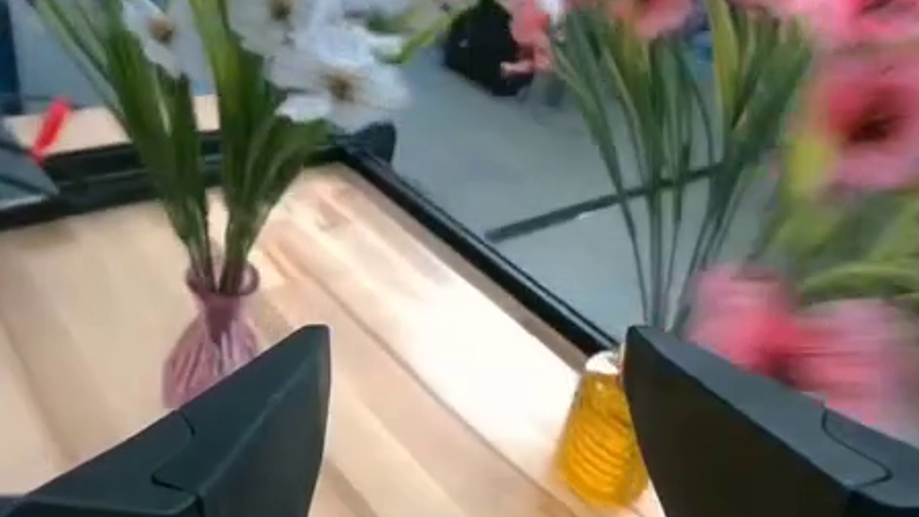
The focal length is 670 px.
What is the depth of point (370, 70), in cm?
19.3
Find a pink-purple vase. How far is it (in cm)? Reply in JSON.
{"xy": [218, 345], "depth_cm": 36.4}
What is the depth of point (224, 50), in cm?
23.4
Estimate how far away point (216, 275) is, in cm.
35.7
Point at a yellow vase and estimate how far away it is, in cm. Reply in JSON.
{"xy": [602, 466], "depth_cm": 40.4}
